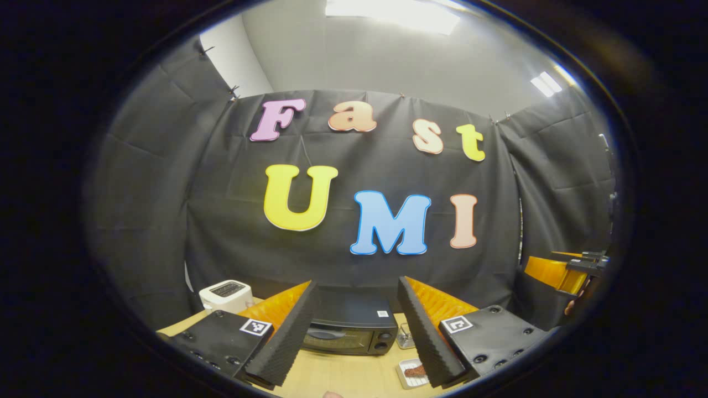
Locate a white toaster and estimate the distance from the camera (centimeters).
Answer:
(225, 294), 43.3 centimeters

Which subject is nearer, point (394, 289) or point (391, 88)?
point (394, 289)

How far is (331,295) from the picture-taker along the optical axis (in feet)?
1.921

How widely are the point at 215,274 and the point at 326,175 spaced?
87.1cm

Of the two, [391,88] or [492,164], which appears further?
[391,88]

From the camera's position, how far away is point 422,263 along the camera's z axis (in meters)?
0.756

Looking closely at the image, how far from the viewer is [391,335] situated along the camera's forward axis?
1.153ft

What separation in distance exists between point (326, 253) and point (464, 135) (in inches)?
41.24

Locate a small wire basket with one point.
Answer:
(405, 336)

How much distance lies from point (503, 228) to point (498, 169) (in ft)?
1.307

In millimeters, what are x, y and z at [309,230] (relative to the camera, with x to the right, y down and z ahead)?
(-200, 135, 754)

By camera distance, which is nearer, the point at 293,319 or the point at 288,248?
the point at 293,319

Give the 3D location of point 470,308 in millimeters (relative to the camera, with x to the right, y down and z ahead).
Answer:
(74, 76, 75)

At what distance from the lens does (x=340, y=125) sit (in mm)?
822

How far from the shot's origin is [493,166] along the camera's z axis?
2.679ft

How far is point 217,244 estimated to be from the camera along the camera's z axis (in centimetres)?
69.3

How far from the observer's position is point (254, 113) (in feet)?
2.673

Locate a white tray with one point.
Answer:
[408, 373]

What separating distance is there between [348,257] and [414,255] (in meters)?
0.305

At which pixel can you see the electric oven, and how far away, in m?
(349, 329), 0.364 m

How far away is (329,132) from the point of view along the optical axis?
81.6 centimetres
